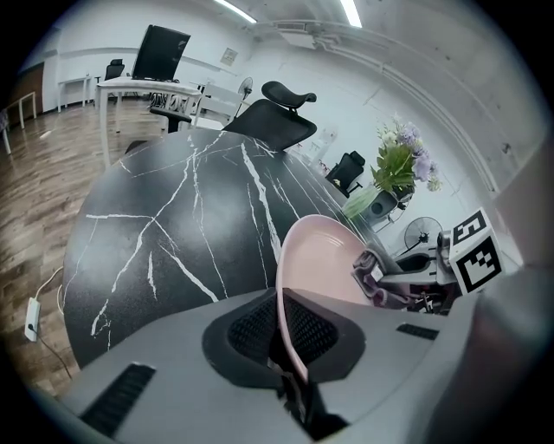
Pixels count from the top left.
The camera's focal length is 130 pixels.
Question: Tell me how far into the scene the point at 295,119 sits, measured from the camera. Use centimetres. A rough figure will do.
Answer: 60 cm

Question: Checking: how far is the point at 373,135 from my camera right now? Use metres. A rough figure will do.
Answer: 1.88 m

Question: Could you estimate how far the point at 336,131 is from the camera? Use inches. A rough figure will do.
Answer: 88 in

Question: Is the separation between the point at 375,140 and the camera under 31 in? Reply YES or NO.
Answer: NO

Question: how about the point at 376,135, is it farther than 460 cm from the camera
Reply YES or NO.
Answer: NO

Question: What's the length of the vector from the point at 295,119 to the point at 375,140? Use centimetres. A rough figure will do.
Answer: 242 cm

